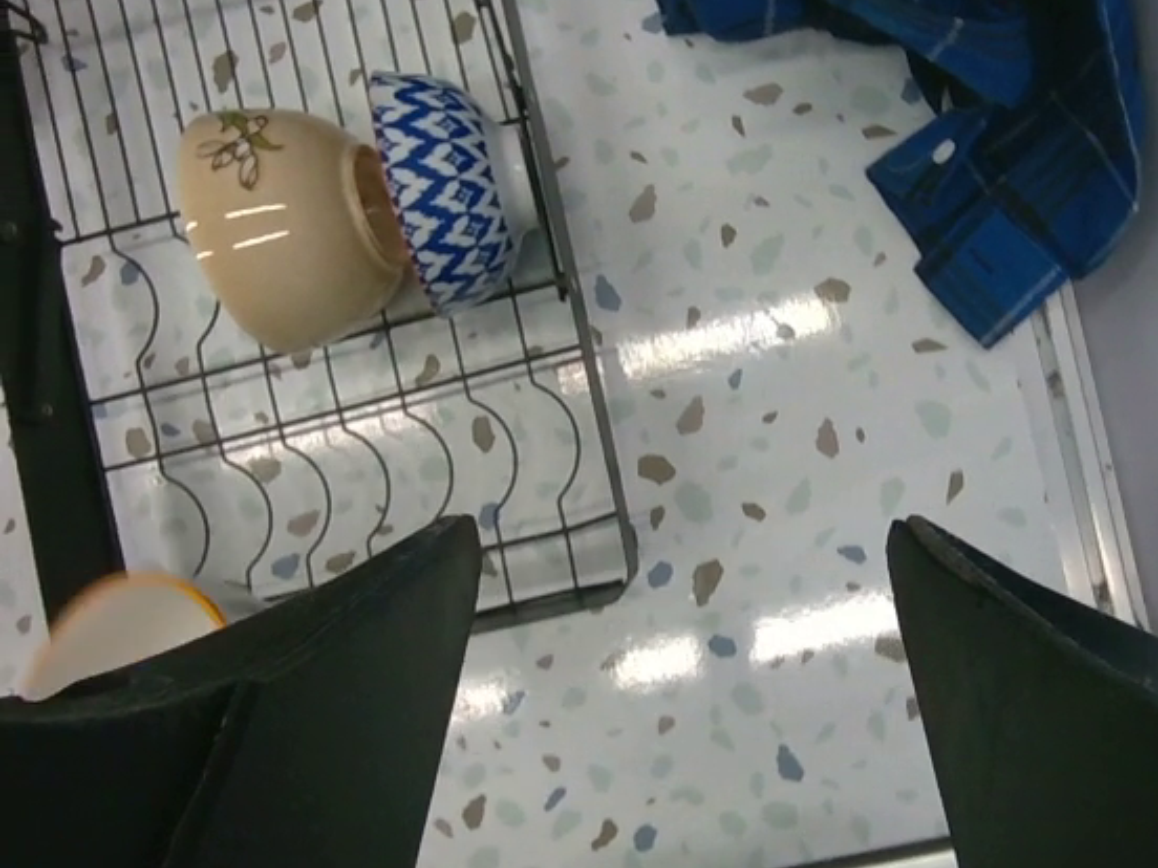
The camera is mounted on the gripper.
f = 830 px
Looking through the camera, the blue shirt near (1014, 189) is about 40.3 cm away.
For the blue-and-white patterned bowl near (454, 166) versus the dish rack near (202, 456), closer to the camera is the blue-and-white patterned bowl.
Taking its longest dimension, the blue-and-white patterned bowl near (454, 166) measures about 9.5 cm.
